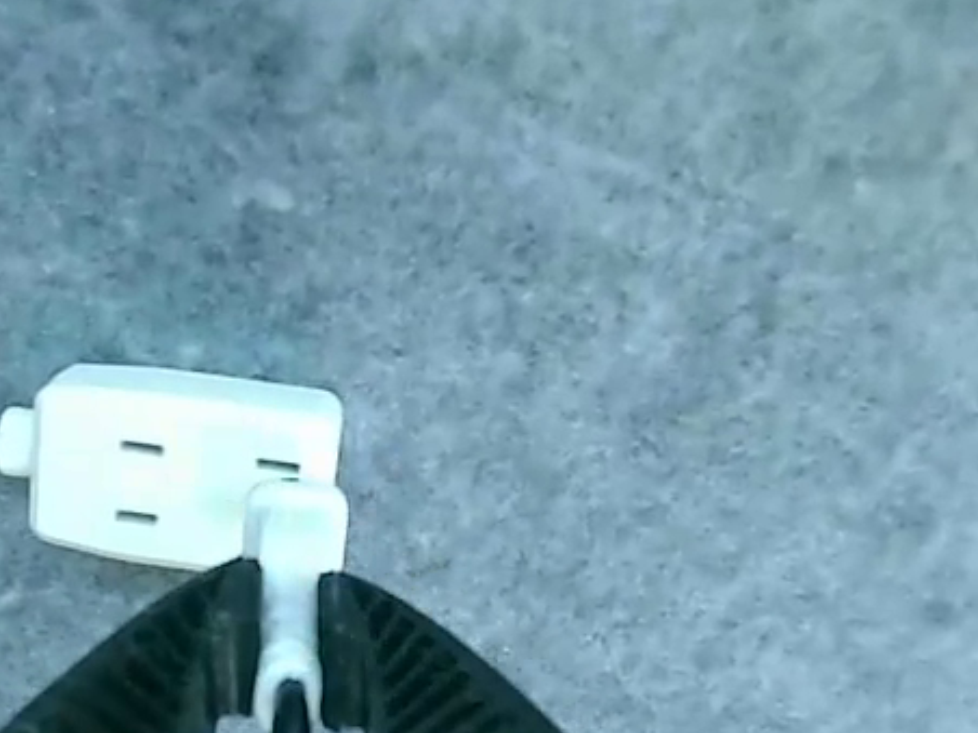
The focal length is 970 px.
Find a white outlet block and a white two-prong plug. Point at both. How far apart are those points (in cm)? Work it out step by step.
White outlet block: at (163, 457), depth ~ 15.2 cm
White two-prong plug: at (293, 526), depth ~ 14.2 cm
Difference in the image plane ~ 2.3 cm
Depth difference = 15.2 - 14.2 = 1.0 cm
Distance = sqrt(difference in the image plane**2 + depth difference**2) = sqrt(2.3**2 + 1.0**2) = 2.5 cm
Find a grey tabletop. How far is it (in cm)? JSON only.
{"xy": [680, 223], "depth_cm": 15.8}
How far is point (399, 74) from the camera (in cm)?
15.3
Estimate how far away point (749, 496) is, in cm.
17.1
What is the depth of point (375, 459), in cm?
17.2
